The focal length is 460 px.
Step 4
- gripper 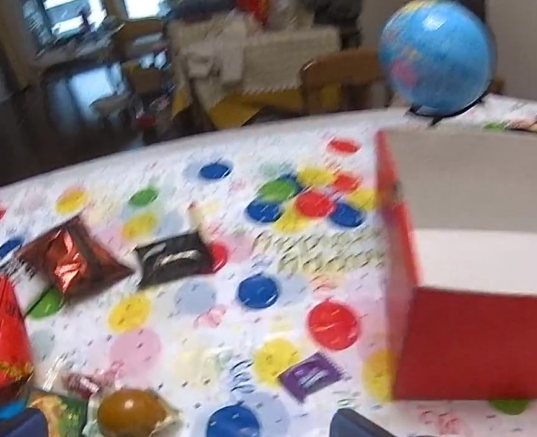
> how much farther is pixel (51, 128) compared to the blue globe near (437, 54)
263 centimetres
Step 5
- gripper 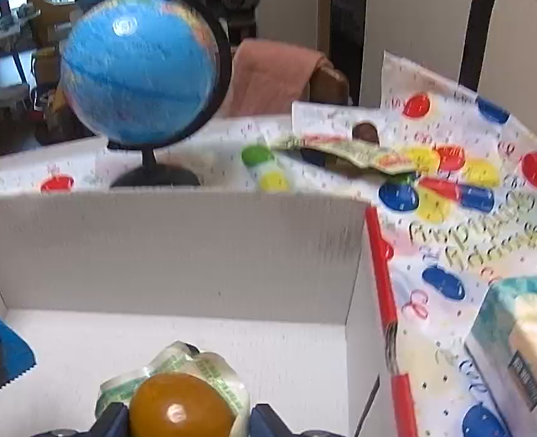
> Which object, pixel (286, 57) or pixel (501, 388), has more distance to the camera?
pixel (286, 57)
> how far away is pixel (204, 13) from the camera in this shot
38 centimetres
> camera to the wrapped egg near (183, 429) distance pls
12 centimetres
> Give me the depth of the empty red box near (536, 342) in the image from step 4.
25 centimetres
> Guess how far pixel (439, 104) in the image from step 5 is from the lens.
53 centimetres
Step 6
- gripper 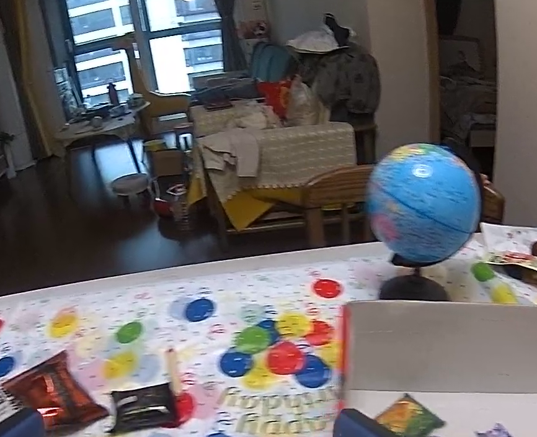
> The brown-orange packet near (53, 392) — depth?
41 centimetres
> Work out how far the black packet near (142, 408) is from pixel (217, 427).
8 centimetres
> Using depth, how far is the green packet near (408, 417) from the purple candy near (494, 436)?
9 centimetres
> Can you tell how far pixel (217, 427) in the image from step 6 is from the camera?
42 centimetres
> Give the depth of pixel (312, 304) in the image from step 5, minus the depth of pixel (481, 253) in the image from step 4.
-10 centimetres
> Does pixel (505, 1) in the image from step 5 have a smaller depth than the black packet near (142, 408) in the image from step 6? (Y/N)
N
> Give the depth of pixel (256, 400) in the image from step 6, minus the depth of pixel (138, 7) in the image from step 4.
-400 centimetres
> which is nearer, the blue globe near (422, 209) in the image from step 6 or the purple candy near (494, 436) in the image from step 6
the purple candy
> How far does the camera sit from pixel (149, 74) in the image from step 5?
34 centimetres
